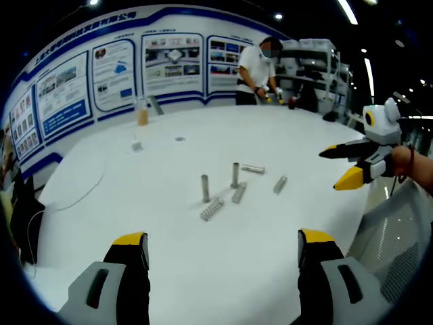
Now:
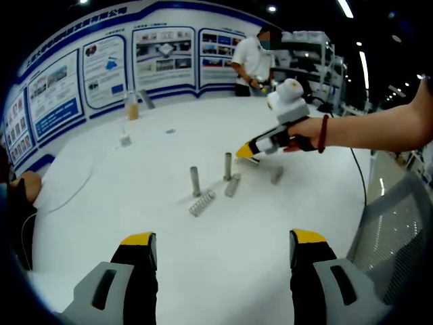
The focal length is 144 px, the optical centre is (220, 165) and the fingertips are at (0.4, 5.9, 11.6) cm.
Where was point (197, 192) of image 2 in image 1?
[206, 198]
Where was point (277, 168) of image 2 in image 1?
[281, 177]
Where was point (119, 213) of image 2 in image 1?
[130, 216]
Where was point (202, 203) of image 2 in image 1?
[213, 209]
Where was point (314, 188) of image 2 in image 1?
[316, 195]
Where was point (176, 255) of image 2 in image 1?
[186, 256]
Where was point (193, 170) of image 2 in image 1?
[204, 178]
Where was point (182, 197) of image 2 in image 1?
[192, 203]
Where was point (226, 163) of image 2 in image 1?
[233, 172]
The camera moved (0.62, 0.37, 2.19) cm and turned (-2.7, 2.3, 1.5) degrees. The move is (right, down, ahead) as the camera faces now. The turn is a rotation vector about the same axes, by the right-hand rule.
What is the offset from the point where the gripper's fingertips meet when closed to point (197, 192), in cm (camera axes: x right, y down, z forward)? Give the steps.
Same point in image 1: (206, 198)
Lens distortion: small
With the camera's turn undone = (206, 198) rotated by (2.7, -2.3, -1.5) degrees = (201, 191)
Disparity in x = 201 - 197 = 4 px, too small to triangulate
Depth ≈ 24.4 cm
Right of the camera = (x - centre x) · depth / focal length = (197 - 220) · 24.4 / 144 = -3.9 cm
Down from the camera = (y - centre y) · depth / focal length = (192 - 165) · 24.4 / 144 = 4.6 cm
Offset = (right, down, depth) - fingertips = (-3.9, 4.6, 24.4) - (0.4, 5.9, 11.6) = (-4.3, -1.3, 12.8) cm
Between the fingers? no
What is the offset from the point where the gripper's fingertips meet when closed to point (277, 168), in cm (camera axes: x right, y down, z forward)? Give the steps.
Same point in image 1: (281, 177)
Lens distortion: small
With the camera's turn undone = (281, 177) rotated by (2.7, -2.3, -1.5) degrees = (274, 169)
Disparity in x = 274 - 277 = -3 px, too small to triangulate
Depth ≈ 29.8 cm
Right of the camera ≈ 12.5 cm
Down from the camera ≈ 0.6 cm
Offset = (right, down, depth) - fingertips = (12.5, 0.6, 29.8) - (0.4, 5.9, 11.6) = (12.1, -5.3, 18.2) cm
Between the fingers? no
